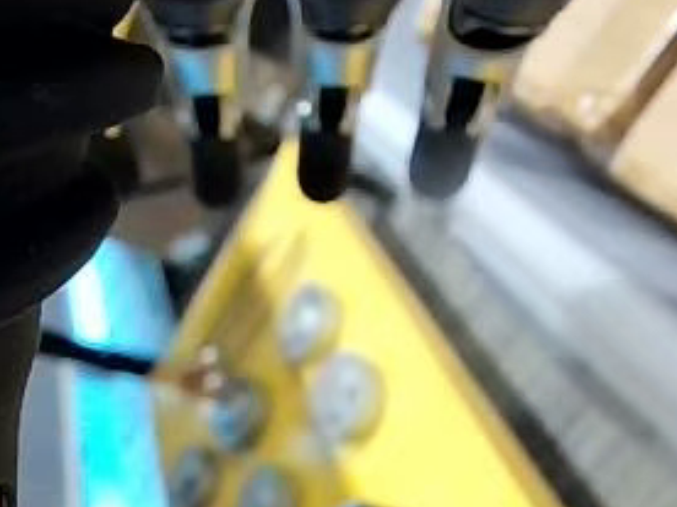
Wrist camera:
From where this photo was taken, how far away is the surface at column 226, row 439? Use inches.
33.1 inches
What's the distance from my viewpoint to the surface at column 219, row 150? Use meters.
0.153 meters
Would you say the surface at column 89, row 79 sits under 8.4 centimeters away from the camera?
Yes
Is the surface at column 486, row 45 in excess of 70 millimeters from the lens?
Yes
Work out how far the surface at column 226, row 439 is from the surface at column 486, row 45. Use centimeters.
77.2 centimeters
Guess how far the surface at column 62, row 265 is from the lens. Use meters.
0.067 meters
